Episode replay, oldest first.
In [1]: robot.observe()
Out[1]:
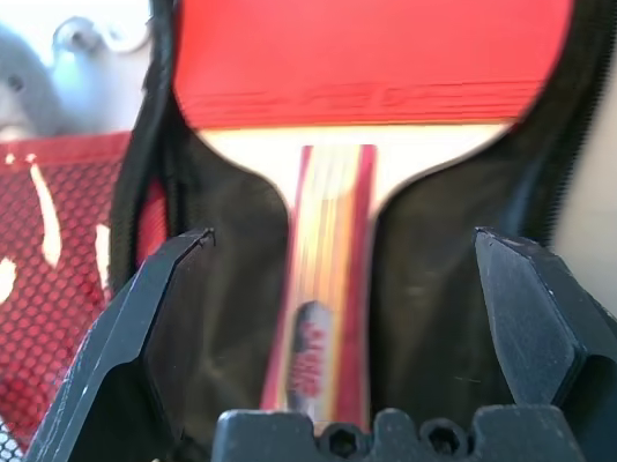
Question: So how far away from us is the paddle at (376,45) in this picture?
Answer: approximately 6.8 inches

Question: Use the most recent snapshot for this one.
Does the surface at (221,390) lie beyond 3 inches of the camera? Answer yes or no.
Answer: yes

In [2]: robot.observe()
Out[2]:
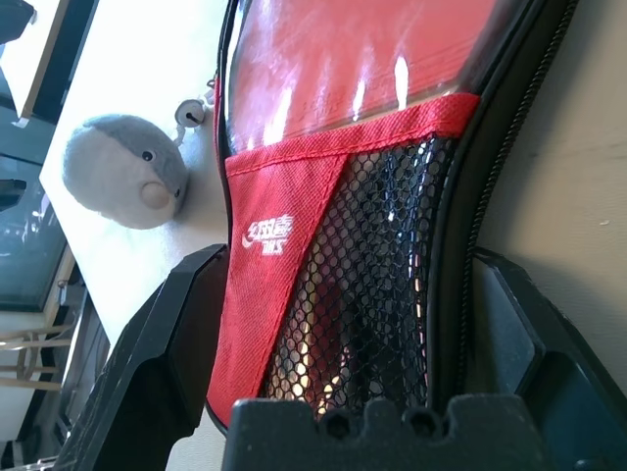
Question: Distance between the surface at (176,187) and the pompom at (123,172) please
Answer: approximately 1.3 inches

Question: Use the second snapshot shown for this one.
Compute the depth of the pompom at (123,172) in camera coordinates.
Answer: approximately 9.2 inches

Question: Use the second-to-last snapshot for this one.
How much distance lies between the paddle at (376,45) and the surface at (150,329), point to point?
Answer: approximately 5.5 inches

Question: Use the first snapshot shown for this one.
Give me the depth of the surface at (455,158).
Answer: approximately 6.0 inches

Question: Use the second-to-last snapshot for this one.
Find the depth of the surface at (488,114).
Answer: approximately 6.0 inches

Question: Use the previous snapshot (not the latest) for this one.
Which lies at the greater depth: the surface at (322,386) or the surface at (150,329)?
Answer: the surface at (322,386)

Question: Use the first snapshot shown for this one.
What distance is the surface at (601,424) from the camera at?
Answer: approximately 2.9 inches

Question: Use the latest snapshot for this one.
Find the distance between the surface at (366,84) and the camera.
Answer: approximately 5.7 inches

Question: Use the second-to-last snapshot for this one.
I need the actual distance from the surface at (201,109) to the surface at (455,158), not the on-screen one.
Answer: approximately 4.1 inches

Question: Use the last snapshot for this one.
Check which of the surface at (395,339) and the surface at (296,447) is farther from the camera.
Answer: the surface at (395,339)

